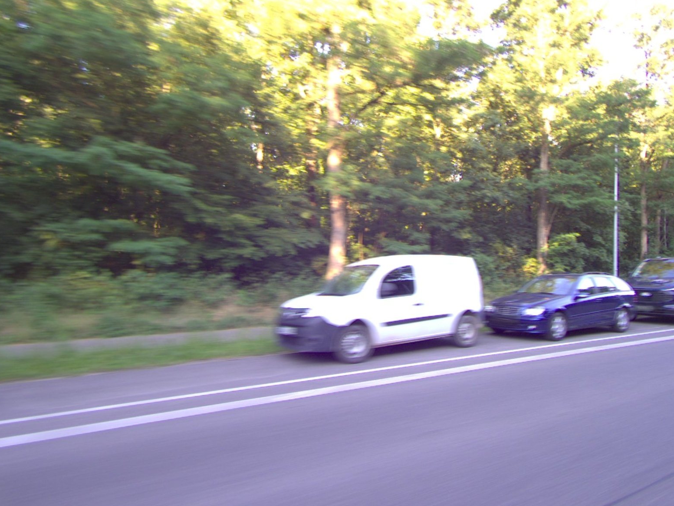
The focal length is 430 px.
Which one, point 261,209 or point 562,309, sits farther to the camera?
point 261,209

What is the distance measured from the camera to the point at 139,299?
11.5 metres

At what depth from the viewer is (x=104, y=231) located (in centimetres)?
1274

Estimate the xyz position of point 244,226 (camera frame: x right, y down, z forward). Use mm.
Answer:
(-3332, -894, 15506)

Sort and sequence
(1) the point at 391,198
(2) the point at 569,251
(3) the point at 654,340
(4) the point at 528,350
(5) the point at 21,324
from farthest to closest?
(2) the point at 569,251 → (1) the point at 391,198 → (5) the point at 21,324 → (3) the point at 654,340 → (4) the point at 528,350

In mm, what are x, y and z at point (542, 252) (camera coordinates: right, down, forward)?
(10500, -47, 21497)

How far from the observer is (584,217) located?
2375 centimetres

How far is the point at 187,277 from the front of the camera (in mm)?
12679

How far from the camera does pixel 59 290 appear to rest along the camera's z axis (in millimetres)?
10675

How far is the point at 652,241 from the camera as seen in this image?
1149 inches

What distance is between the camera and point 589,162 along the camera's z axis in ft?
68.2

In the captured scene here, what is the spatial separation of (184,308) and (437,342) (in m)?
7.00

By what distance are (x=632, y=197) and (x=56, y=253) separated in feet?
94.2

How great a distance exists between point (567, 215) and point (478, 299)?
16.0m

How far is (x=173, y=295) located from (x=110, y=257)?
359 cm

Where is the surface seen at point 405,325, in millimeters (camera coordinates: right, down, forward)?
(1237, 1263, 7674)

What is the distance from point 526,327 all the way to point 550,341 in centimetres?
55

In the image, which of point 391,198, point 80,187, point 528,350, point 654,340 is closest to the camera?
point 528,350

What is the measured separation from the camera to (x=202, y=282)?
12579 millimetres

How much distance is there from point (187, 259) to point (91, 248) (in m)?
2.62

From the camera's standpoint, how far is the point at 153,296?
12.0 meters

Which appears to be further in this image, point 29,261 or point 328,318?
point 29,261

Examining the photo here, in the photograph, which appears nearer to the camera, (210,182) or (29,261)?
(29,261)
